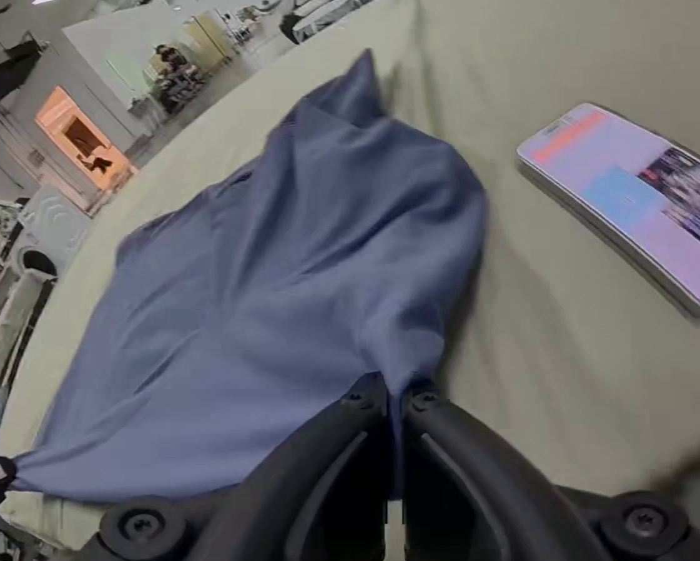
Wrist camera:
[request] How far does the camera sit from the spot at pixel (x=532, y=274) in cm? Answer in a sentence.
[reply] From the viewpoint of this photo, the spot at pixel (x=532, y=274) is 15.1 cm away.
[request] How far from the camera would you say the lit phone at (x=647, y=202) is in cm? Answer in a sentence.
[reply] The lit phone at (x=647, y=202) sits 12.3 cm from the camera.
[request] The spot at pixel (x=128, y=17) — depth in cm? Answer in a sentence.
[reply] Along the camera's viewing axis, the spot at pixel (x=128, y=17) is 535.0 cm out.
